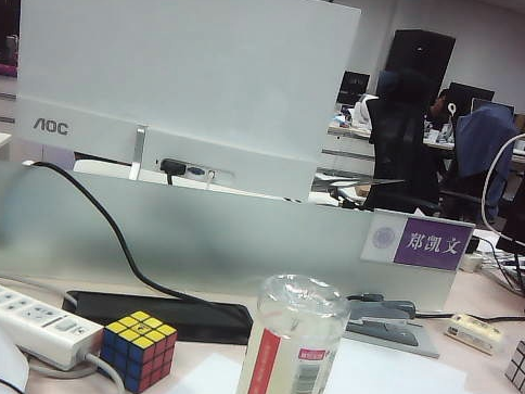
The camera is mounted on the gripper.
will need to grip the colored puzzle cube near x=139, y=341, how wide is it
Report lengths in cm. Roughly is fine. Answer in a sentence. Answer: It's about 7 centimetres across.
